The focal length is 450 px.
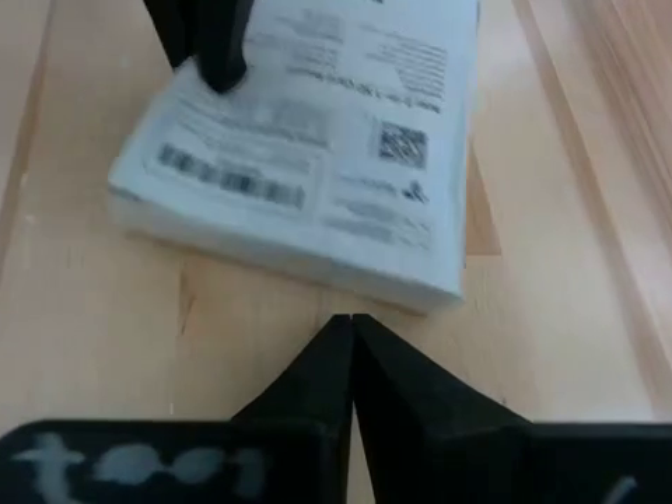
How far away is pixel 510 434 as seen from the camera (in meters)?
0.037

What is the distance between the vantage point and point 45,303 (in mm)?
97

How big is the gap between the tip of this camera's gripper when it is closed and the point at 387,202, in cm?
3.8

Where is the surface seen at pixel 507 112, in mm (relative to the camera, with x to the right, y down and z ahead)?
(58, -47, 156)

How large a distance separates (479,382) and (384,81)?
95 mm

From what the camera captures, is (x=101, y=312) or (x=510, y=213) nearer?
(x=101, y=312)

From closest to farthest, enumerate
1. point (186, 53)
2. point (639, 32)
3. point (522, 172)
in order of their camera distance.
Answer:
1. point (186, 53)
2. point (522, 172)
3. point (639, 32)

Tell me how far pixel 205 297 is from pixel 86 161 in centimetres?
4.8

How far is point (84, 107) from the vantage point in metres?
0.120

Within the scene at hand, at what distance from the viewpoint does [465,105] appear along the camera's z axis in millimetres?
151

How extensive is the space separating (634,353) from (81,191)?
5.98 inches

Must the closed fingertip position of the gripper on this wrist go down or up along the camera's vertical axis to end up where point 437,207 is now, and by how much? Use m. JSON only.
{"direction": "up", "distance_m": 0.033}

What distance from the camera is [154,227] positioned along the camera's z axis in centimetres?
11.1

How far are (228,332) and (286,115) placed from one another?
65 mm

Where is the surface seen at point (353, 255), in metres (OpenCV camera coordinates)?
(0.004, 0.001, 0.114)

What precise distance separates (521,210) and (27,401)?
13.6cm

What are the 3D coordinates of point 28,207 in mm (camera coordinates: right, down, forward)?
(-74, -11, 105)

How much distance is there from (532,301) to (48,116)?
13.9 cm

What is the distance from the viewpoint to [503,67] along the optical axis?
0.544 feet

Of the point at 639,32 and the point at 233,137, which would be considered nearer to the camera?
the point at 233,137

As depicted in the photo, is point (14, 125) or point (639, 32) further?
point (639, 32)

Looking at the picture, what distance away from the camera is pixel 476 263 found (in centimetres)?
12.5

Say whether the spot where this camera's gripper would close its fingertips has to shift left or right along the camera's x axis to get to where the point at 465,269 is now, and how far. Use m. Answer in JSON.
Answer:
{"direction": "right", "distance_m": 0.030}

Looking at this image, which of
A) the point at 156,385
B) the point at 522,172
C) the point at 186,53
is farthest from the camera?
the point at 522,172

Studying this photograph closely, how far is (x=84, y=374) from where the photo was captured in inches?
3.67

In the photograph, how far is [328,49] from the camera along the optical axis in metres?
0.147

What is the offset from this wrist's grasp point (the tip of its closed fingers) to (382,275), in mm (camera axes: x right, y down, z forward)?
(7, -15, 2)
